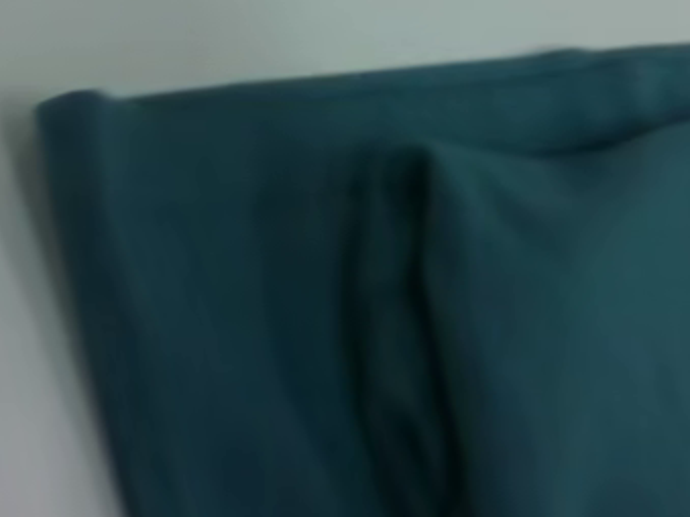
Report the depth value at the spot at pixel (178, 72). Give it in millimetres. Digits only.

245

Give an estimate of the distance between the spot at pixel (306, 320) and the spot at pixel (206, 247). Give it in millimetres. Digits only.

26

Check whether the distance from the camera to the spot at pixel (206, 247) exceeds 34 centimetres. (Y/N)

N

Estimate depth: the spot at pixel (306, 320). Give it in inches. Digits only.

9.6

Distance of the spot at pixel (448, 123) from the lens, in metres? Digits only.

0.286

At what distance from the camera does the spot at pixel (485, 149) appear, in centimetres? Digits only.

29.2

